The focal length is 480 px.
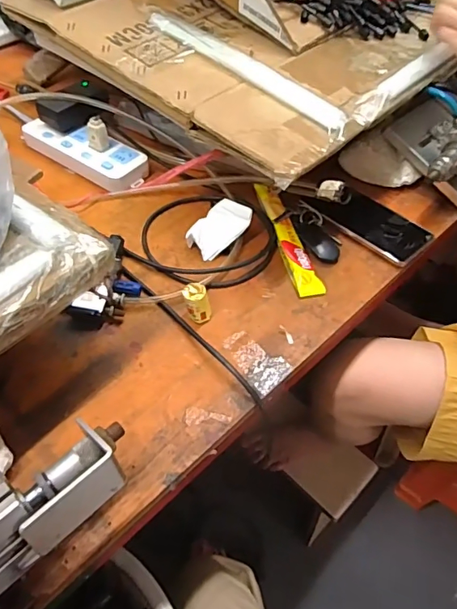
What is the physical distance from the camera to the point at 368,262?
0.596 m

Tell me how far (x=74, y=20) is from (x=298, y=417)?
792 mm

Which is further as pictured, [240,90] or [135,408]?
[240,90]

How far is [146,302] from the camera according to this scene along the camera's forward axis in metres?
0.536

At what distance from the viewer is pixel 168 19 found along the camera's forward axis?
0.644 meters

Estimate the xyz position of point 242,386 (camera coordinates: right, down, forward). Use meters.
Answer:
(0.012, 0.081, 0.475)

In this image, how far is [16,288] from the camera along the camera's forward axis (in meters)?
0.357

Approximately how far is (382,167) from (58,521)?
590 millimetres

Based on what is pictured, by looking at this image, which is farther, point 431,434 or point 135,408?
point 431,434

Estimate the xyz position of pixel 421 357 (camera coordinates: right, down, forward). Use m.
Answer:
(0.231, 0.065, 0.591)

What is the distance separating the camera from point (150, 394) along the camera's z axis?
18.38 inches

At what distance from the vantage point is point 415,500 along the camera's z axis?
1.086 m

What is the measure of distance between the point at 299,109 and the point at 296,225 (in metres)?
0.137

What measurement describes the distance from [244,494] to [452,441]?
1.900 ft

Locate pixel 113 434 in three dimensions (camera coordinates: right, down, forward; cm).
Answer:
(-9.1, 10.3, 37.0)

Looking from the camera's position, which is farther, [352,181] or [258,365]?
[352,181]

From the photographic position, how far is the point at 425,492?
1075 mm

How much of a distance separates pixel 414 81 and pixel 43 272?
0.497m

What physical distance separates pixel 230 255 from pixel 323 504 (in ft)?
1.978

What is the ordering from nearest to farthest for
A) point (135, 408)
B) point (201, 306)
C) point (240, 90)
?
point (135, 408) → point (201, 306) → point (240, 90)

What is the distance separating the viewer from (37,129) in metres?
0.696

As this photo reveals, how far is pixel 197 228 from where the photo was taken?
1.912 feet

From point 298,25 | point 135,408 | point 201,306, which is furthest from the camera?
point 298,25
